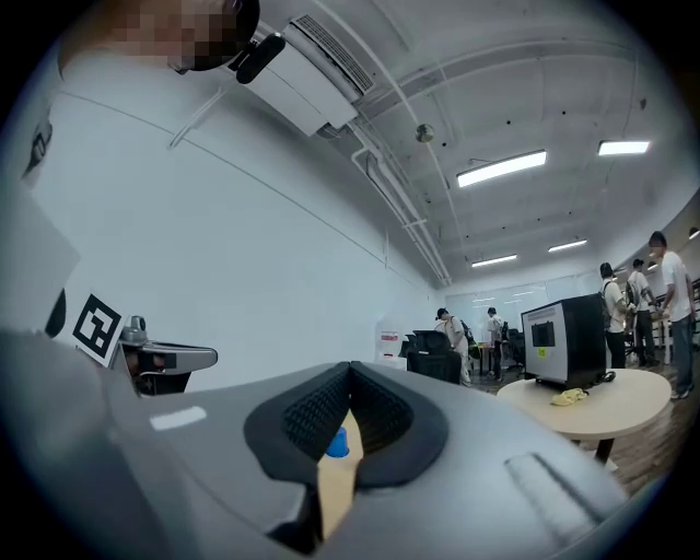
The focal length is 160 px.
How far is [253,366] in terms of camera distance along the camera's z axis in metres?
0.824

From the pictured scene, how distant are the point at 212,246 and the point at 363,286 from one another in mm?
1504

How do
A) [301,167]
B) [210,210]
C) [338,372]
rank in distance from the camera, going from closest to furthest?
1. [338,372]
2. [210,210]
3. [301,167]

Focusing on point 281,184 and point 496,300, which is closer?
point 281,184

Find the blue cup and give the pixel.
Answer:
(337,442)

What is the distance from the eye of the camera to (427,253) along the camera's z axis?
3.262 m

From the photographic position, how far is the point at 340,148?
1830 mm

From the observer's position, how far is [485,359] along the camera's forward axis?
366.9cm

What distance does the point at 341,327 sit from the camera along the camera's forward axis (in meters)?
1.497

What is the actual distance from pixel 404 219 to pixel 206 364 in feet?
8.570

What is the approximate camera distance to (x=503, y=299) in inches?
149.64

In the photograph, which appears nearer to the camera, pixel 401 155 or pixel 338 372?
pixel 338 372

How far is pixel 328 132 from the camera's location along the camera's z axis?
132.7 cm

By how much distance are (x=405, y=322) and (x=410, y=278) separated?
3.432 feet

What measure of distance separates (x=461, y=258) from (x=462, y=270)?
0.410 metres

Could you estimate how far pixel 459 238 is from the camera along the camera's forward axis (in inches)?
170.22

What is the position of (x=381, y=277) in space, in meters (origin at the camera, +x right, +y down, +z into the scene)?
(0.437, -0.024, 2.301)

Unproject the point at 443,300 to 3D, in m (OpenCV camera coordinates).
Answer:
(3.194, 0.730, 5.177)
